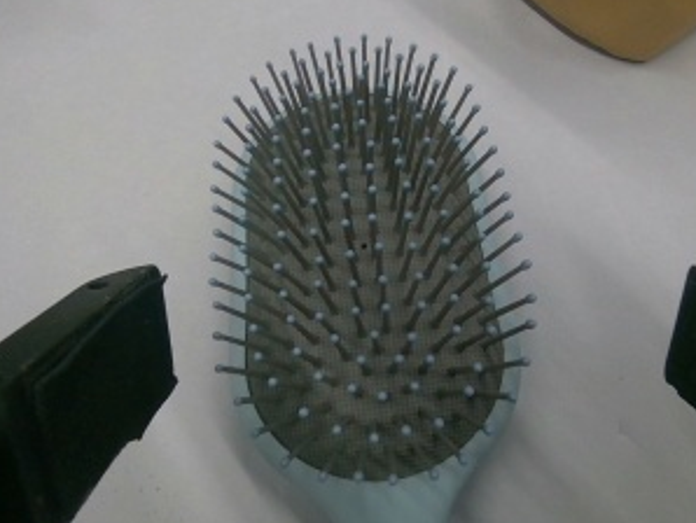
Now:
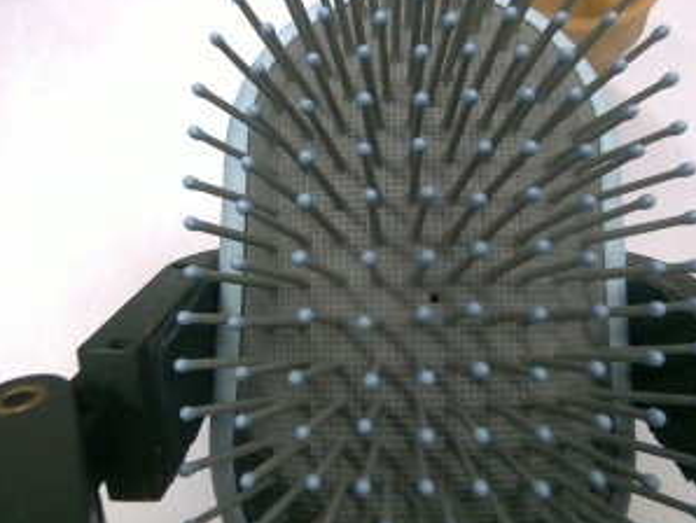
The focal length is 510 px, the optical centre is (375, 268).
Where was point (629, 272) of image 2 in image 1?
on the gripper
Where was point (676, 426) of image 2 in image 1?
on the gripper
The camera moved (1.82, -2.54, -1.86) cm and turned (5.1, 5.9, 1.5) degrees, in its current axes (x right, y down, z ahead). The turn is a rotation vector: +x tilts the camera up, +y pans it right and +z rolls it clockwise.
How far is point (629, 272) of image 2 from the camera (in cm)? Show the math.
In image 1: it moves with the camera, so can't triangulate
Depth by eye ≈ 8.3 cm
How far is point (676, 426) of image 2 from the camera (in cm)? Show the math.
In image 1: it moves with the camera, so can't triangulate
Depth by eye ≈ 7.6 cm
